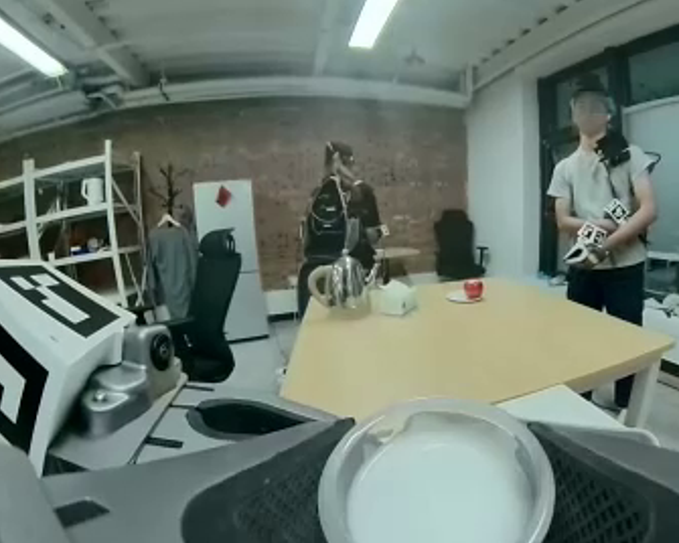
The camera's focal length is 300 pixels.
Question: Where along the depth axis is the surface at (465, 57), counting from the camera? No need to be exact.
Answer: It's roughly 2.7 meters from the lens.

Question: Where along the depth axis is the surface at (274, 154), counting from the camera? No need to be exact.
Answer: It's roughly 3.3 meters from the lens.

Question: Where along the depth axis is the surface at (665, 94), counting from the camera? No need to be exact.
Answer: It's roughly 1.2 meters from the lens.

